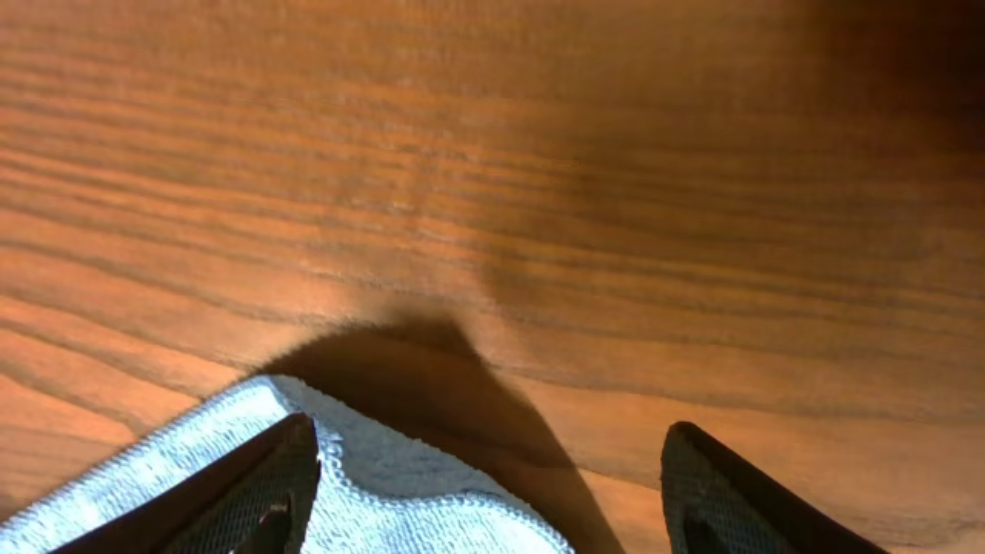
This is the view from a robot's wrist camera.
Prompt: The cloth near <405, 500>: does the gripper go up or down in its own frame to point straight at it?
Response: down

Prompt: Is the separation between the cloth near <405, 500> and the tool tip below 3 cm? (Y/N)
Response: N

